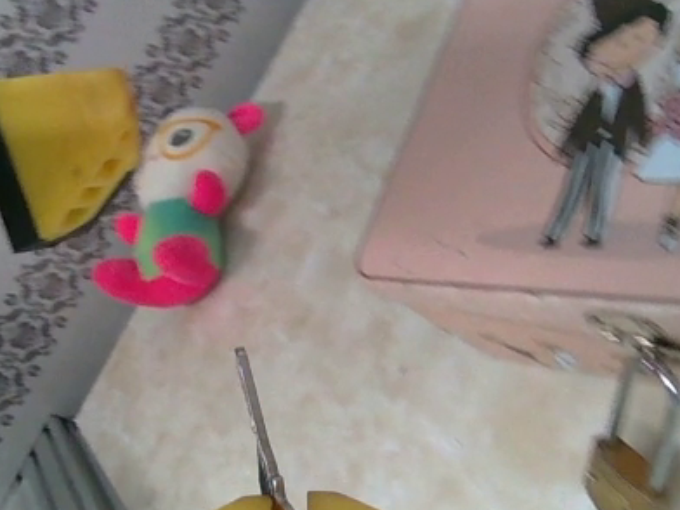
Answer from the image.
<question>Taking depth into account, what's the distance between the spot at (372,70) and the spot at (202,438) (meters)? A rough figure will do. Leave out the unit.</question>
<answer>0.31</answer>
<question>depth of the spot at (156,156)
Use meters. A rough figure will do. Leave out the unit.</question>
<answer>0.60</answer>
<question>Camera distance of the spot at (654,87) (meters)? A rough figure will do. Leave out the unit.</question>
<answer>0.23</answer>
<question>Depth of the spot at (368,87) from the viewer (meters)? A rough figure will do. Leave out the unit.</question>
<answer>0.54</answer>
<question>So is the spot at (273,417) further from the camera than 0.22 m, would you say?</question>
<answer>yes</answer>
